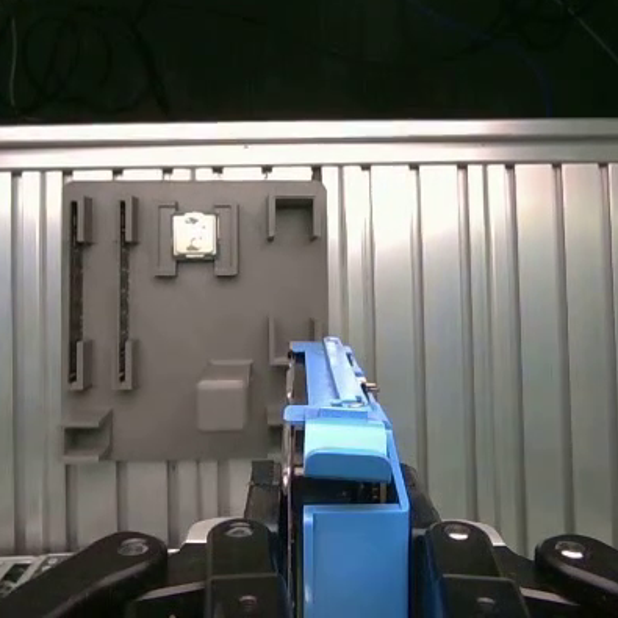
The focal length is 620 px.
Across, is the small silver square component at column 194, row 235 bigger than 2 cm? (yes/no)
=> yes
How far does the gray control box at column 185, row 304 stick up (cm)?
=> around 14.8 cm
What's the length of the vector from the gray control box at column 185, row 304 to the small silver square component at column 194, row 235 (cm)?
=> around 5.5 cm
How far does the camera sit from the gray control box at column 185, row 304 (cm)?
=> around 48.2 cm
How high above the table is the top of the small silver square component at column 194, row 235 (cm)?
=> around 2.2 cm
